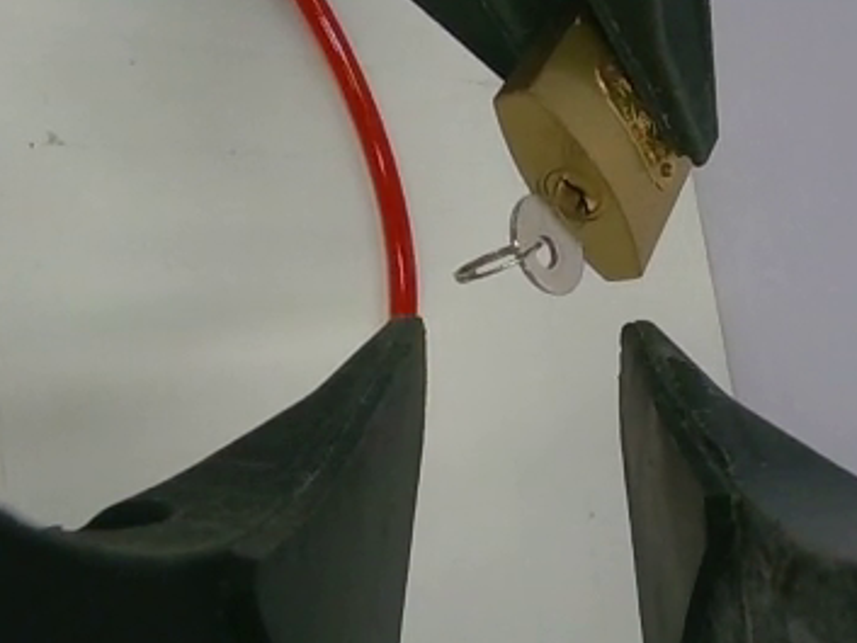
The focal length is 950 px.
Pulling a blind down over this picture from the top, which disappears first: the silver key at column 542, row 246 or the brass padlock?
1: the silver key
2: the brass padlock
2
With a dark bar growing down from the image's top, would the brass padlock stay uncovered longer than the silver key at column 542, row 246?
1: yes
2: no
2
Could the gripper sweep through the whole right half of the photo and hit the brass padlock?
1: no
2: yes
2
